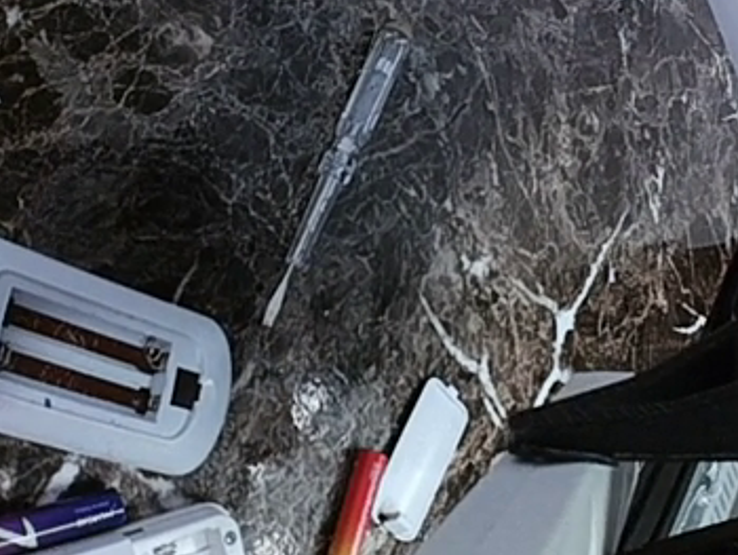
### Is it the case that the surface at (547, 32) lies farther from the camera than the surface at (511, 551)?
yes

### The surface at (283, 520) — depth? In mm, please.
Depth: 223 millimetres.

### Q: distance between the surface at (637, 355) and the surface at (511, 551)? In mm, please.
326 millimetres or so.

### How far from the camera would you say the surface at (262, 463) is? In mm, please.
221 millimetres.

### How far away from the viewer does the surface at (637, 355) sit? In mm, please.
About 389 millimetres.

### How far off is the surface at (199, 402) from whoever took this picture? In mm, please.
The camera is 188 millimetres from the surface at (199, 402).

